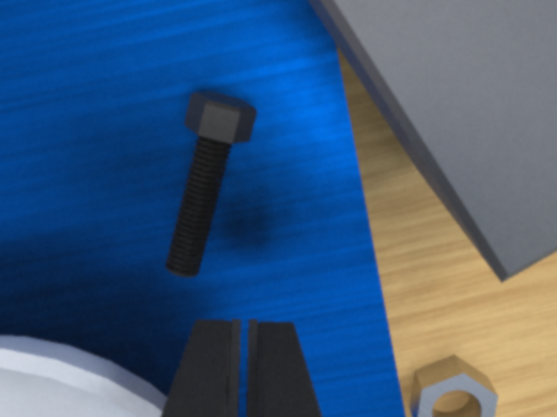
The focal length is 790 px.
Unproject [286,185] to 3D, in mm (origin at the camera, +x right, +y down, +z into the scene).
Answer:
(1, -4, 133)

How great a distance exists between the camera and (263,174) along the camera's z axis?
13.2 centimetres

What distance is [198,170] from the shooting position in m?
0.125

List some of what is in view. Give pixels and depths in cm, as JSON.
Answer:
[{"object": "bolt", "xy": [207, 173], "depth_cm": 12.5}, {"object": "block", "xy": [506, 0], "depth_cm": 7.6}]

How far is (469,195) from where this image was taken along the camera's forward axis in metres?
0.082

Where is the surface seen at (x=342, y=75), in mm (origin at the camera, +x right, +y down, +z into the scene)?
(10, -22, 128)

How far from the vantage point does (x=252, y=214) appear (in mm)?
134

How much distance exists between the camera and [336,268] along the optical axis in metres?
0.137

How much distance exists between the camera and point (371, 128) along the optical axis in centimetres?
13.0

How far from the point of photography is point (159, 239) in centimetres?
13.5

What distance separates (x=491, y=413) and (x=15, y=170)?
0.090 meters

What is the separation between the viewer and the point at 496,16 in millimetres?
76

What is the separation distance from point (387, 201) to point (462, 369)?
0.102 feet
